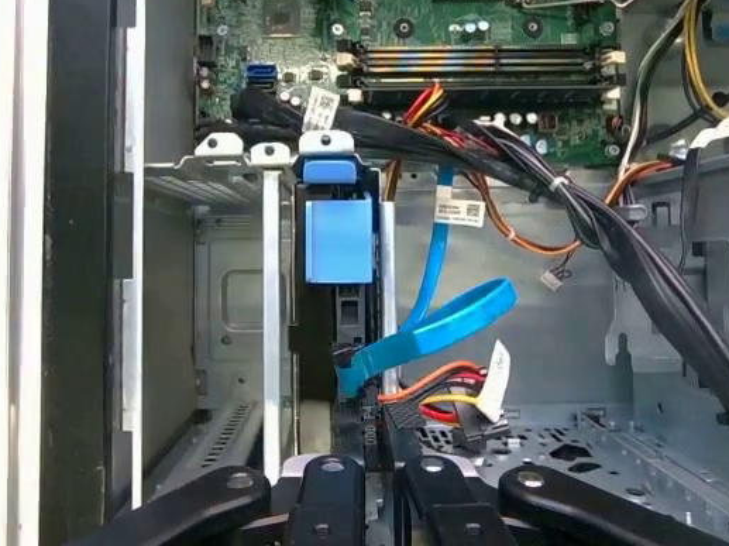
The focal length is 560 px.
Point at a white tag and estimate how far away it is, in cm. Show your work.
Location: (491, 397)
Edge pixels: (488, 418), (501, 342)
Size in the image = sqrt((501 - 488)^2 + (418 - 342)^2) = 77 px
Physical size: about 2.6 cm
Distance from the camera = focal length * physical size / size in the image = 560 * 2.6 / 77 = 18.9 cm
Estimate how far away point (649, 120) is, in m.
0.331
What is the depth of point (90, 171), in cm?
16.1
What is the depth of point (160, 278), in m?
0.260
